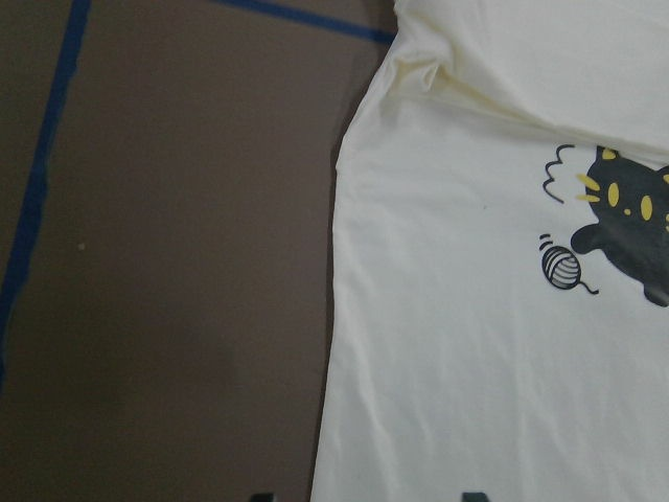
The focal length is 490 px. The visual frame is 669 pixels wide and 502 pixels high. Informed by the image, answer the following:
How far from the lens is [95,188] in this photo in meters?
0.25

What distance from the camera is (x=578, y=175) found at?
1.155ft

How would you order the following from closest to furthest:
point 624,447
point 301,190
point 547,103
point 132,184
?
point 132,184 → point 301,190 → point 624,447 → point 547,103

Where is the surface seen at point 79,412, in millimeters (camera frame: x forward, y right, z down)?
(226, -119, 74)

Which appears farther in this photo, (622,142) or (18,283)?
(622,142)

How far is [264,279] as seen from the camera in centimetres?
26.6

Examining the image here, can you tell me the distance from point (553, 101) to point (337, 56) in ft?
0.55

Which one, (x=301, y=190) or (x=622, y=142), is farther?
(x=622, y=142)

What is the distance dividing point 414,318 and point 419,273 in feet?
0.09

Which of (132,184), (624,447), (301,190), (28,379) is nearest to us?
(28,379)

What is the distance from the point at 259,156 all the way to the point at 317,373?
12.7 cm

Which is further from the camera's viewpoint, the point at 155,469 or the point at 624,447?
the point at 624,447

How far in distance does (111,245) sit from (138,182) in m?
0.04

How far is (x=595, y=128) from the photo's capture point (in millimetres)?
367

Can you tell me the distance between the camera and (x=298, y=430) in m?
0.26

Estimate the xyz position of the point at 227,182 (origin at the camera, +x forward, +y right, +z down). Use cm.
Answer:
(27.2, -6.0, -4.0)

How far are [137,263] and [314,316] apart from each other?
97 millimetres

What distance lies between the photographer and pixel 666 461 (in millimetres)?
316

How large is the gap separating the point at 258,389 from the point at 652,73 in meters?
0.40

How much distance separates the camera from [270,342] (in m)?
0.26

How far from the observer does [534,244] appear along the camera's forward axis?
1.067 ft

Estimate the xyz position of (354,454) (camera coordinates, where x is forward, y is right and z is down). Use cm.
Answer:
(26.0, 1.1, 10.7)

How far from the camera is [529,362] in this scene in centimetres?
30.5
